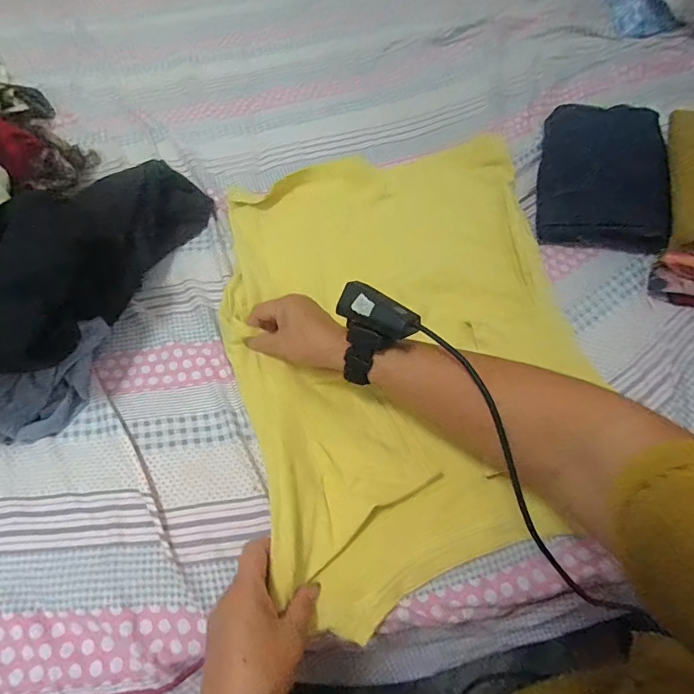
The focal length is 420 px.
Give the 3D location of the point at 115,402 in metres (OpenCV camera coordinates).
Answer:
(-0.246, 0.059, 0.452)

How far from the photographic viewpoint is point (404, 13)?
909 millimetres

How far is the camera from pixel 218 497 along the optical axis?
400 mm

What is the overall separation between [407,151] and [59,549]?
2.278 ft

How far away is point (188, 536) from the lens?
37.8 cm

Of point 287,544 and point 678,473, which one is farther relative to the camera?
point 287,544

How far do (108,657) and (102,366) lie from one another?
0.913ft

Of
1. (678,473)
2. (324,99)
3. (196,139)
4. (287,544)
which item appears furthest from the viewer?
(324,99)

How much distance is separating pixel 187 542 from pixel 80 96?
2.630ft

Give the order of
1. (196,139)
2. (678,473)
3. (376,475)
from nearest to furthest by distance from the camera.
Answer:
(678,473) → (376,475) → (196,139)

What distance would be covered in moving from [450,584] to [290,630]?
14.3cm

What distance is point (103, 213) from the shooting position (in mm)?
499

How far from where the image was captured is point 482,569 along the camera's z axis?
1.209ft

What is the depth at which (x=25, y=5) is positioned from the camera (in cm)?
104.1

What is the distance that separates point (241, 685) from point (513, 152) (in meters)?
0.720

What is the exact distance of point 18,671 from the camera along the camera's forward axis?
0.339m

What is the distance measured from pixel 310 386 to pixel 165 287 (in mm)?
251

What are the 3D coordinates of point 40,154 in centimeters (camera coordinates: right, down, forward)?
(-41.2, -25.9, 57.1)

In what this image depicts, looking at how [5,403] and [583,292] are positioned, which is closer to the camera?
[5,403]

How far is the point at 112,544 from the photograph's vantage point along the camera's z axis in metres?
0.376

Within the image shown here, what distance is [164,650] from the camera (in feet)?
1.144

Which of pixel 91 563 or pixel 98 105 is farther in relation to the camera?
pixel 98 105

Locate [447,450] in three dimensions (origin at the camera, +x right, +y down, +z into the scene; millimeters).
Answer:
(94, 97, 398)
